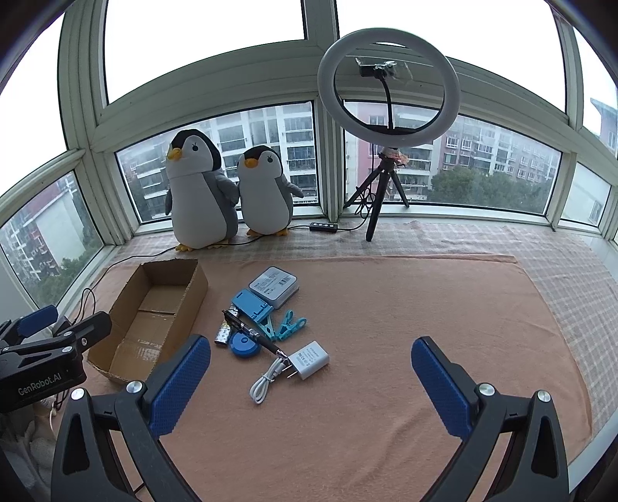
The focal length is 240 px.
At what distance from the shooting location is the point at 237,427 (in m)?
0.252

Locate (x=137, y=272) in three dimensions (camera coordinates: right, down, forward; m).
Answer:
(-0.376, 0.010, 0.419)

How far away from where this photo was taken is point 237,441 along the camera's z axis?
9.33 inches

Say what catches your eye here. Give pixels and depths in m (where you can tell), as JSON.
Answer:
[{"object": "blue holder", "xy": [251, 303], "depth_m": 0.394}, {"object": "empty cardboard box", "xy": [154, 316], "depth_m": 0.396}, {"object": "tripod", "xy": [388, 92], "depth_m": 0.344}, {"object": "white cable", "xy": [267, 380]}, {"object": "patterned lighter", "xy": [222, 334], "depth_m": 0.358}, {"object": "white charger", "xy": [309, 360], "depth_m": 0.305}]

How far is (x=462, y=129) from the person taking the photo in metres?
0.479

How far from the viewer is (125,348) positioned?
334 millimetres

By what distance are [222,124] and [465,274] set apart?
681 millimetres

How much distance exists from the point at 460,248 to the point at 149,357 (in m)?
0.704

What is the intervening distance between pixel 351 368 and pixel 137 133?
0.752 meters

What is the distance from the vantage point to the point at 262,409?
273mm

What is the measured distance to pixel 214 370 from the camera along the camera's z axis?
319mm

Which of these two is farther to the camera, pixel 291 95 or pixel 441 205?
pixel 441 205

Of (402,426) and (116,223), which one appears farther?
(116,223)

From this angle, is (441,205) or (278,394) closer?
(278,394)

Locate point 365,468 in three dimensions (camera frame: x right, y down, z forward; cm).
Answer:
(6.6, 23.9, 20.3)

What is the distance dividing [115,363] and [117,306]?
0.113 meters

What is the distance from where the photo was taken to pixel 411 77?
0.350 metres

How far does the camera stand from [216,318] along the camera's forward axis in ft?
1.300
